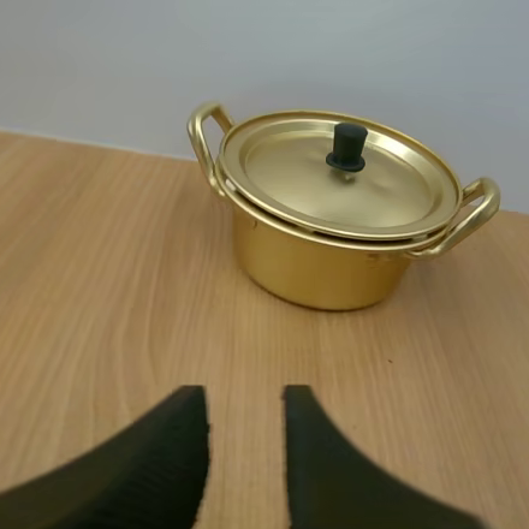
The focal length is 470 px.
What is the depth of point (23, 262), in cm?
30.5
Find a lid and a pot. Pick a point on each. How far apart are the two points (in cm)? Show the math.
Lid: at (339, 174), depth: about 31.5 cm
Pot: at (342, 198), depth: about 29.4 cm
Difference across the image: about 2.0 cm
Depth difference = 31.5 - 29.4 = 2.1 cm
Distance = sqrt(difference across the image^2 + depth difference^2) = sqrt(2.0^2 + 2.1^2) = 2.9 cm
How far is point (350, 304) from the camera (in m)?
0.317
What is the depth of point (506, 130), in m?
0.441
